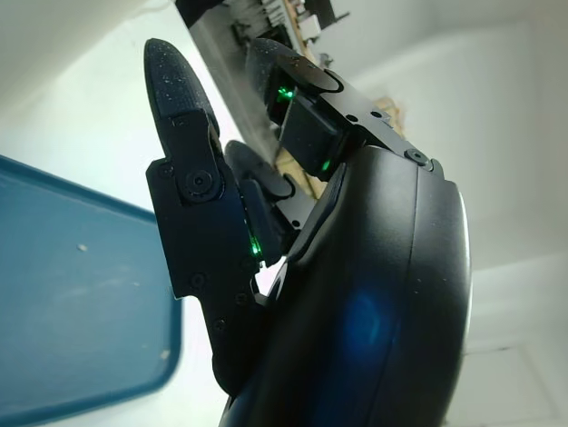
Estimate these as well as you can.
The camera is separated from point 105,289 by 0.224 m.
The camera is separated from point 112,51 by 0.300 m.
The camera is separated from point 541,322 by 2.858 m.
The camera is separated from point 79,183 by 0.227 m.
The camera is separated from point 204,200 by 0.073 m.
